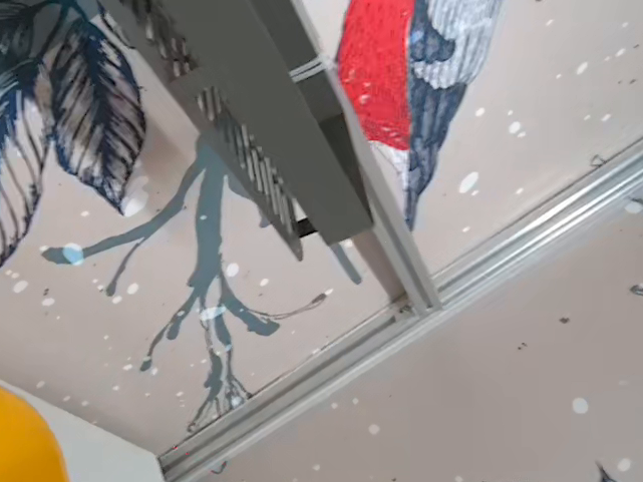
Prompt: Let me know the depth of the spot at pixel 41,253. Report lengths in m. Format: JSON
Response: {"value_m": 0.594}

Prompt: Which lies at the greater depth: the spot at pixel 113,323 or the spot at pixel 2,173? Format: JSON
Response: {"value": "spot at pixel 113,323"}

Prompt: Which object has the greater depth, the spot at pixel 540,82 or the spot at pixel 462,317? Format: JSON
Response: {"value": "spot at pixel 462,317"}

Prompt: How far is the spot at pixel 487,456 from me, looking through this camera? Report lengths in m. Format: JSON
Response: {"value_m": 0.819}

